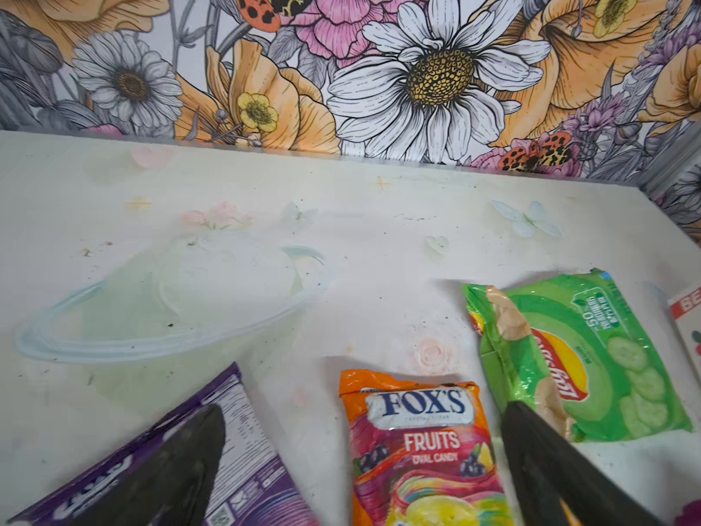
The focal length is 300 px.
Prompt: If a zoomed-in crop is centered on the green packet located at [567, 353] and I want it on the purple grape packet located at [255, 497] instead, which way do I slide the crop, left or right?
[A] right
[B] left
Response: B

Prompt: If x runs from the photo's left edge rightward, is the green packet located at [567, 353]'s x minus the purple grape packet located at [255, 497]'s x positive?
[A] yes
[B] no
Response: A

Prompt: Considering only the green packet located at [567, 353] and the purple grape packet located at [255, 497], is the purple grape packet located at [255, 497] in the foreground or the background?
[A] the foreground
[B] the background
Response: A

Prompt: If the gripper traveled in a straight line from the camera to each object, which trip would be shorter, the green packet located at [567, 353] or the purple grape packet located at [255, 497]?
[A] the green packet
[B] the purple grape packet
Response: B

